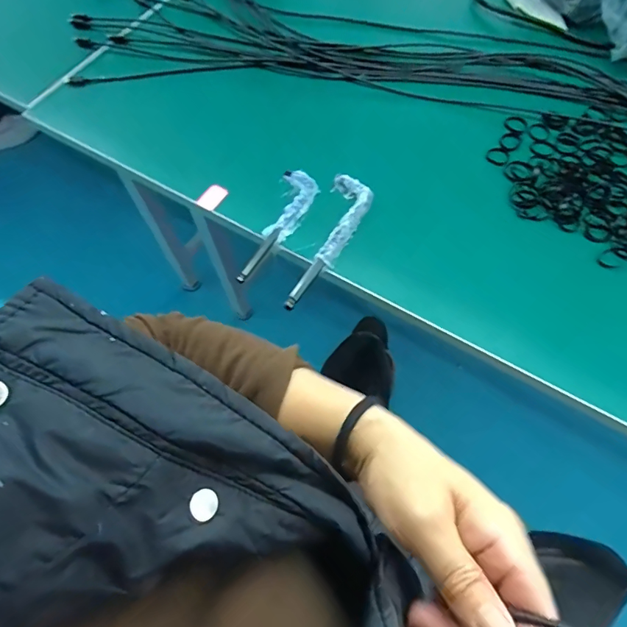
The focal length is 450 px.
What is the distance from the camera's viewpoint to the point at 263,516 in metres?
0.179

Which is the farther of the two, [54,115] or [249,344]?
[54,115]

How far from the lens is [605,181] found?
50.7 centimetres

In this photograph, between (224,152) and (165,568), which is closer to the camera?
(165,568)

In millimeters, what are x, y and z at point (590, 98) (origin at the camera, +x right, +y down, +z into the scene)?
(353, -274, 569)

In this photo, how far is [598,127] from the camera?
21.64 inches

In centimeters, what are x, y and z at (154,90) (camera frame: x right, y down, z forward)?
(-22.8, -32.0, 64.3)

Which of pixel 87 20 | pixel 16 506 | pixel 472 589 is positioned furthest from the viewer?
pixel 87 20

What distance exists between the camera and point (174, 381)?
0.528ft

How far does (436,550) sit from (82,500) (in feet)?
0.508

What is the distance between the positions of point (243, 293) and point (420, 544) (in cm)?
89.9

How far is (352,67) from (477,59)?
16.4cm

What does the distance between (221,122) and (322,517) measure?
744mm

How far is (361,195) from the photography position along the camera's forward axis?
50.5cm

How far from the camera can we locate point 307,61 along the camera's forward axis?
64.2 cm

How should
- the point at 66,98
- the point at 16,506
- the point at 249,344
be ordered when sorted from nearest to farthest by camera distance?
the point at 16,506, the point at 249,344, the point at 66,98

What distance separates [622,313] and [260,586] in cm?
45.5

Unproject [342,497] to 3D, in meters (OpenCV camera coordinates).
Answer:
(0.013, 0.083, 0.202)

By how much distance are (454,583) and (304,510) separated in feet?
0.260

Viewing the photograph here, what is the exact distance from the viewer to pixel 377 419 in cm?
26.8

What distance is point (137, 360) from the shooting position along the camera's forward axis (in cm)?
16.0

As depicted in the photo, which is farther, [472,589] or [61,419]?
[472,589]

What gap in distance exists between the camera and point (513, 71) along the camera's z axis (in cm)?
58.8
